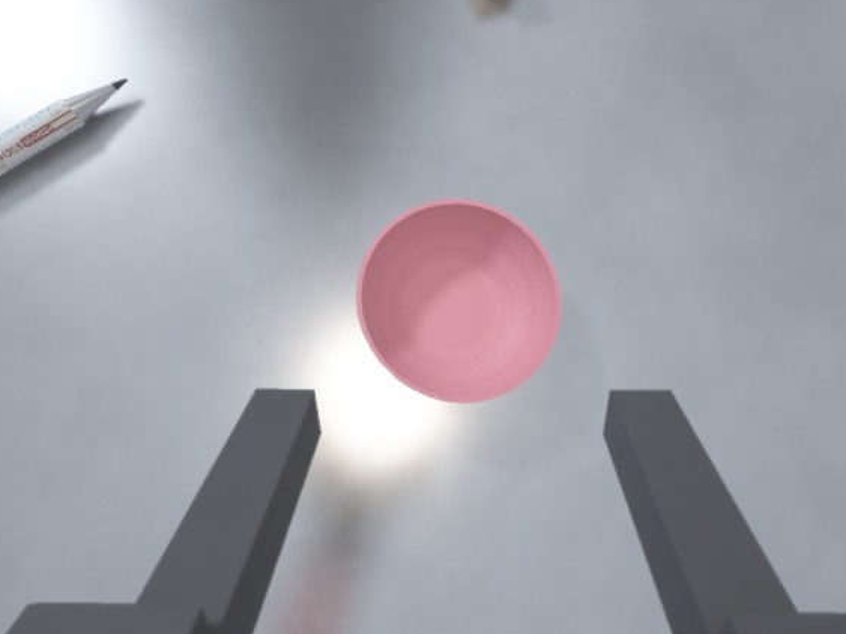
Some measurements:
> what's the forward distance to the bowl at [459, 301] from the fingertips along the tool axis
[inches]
around 7.7 in
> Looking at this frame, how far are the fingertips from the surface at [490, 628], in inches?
around 9.3 in
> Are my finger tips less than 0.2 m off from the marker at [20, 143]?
no
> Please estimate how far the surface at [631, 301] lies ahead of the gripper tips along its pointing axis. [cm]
around 22.0 cm
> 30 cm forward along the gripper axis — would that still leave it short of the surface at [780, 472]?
no
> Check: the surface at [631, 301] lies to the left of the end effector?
no
